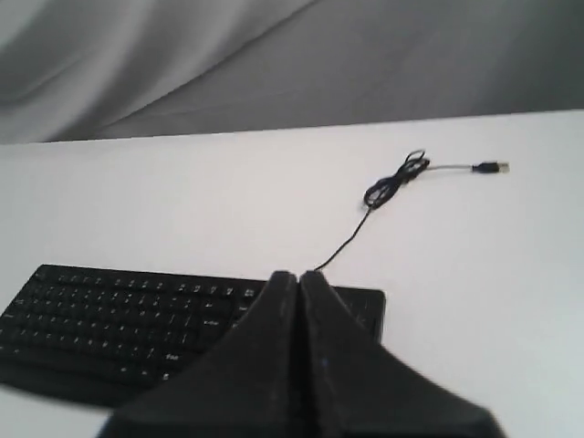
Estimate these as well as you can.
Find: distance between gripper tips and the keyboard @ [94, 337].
406 mm
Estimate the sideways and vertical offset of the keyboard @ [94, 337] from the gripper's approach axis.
197 mm left / 214 mm down
